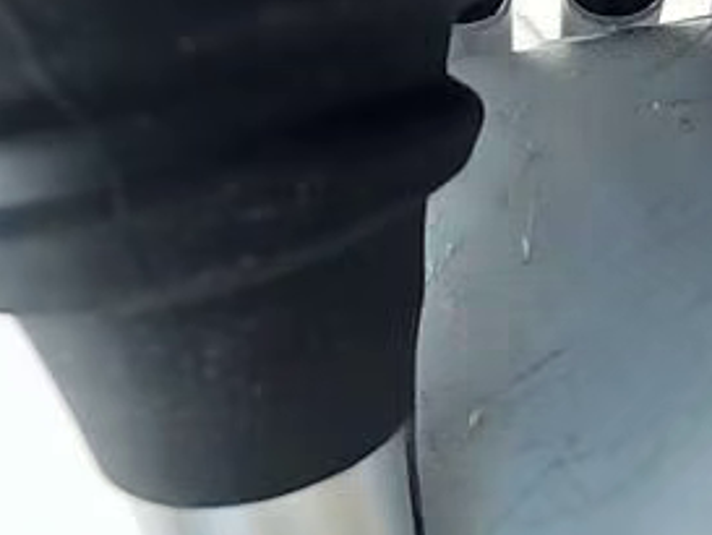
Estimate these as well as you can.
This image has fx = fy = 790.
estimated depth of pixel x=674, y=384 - 3 in.
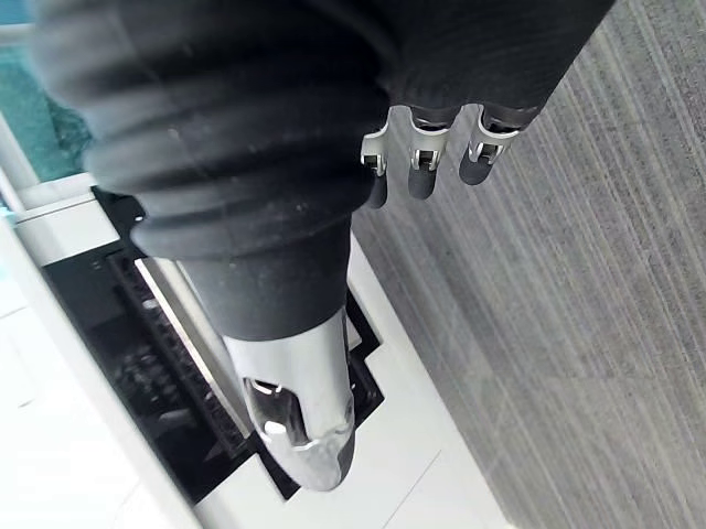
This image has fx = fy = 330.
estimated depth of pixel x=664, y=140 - 20 in.
